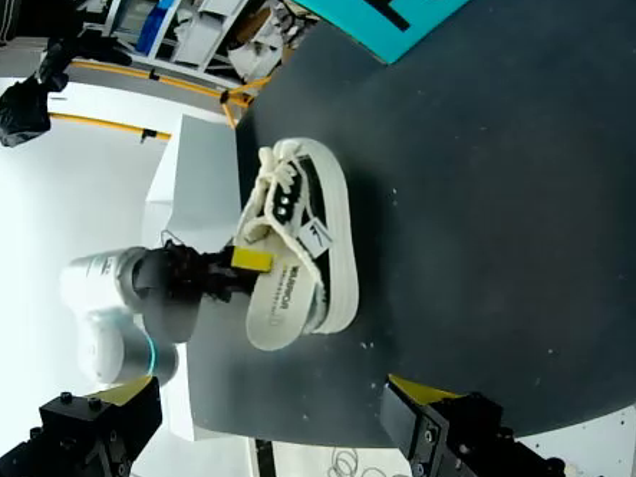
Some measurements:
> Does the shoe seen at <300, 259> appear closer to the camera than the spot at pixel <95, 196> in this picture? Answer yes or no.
yes
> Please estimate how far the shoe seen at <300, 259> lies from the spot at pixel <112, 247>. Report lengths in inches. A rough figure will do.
roughly 62 in
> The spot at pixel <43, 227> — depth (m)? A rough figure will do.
roughly 1.17 m
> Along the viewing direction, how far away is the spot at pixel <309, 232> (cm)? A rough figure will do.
roughly 31 cm
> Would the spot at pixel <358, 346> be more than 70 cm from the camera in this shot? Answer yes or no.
no
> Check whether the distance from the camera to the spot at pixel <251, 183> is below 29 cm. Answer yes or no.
no
